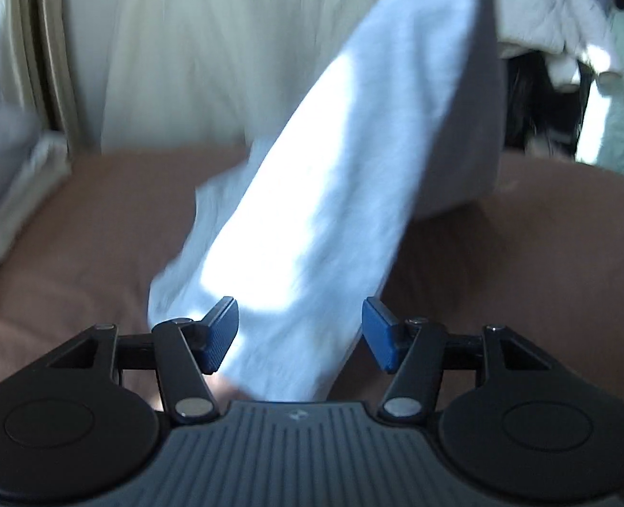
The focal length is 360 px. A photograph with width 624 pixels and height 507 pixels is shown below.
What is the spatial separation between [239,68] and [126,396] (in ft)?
2.346

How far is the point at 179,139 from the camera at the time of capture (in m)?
0.755

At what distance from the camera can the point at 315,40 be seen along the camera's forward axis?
650 millimetres

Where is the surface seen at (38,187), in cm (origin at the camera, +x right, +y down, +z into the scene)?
(-43.6, -9.9, 43.2)

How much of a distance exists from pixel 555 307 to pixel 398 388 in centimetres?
30.9

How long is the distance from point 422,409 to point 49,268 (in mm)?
415

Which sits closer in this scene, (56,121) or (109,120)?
(109,120)

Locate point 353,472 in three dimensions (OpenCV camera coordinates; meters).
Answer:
(0.007, 0.035, 0.048)

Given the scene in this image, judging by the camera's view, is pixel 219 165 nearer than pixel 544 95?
Yes

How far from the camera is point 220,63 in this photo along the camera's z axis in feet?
2.100

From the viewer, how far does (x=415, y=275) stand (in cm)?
32.9

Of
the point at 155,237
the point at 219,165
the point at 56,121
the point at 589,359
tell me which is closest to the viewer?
the point at 589,359

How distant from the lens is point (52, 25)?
2.642 feet

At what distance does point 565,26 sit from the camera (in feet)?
1.797

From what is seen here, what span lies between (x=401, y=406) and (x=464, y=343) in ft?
0.134

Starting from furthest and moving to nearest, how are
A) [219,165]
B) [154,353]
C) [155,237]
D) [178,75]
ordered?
[178,75]
[219,165]
[155,237]
[154,353]

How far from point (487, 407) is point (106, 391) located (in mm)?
78

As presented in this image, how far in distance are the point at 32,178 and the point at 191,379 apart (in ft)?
1.818

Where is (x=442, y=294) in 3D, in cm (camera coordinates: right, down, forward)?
(11.9, 3.8, 30.6)

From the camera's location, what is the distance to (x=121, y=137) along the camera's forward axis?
0.769 m

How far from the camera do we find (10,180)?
361 mm

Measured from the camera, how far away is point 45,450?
1.65 inches

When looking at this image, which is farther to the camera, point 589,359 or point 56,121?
point 56,121
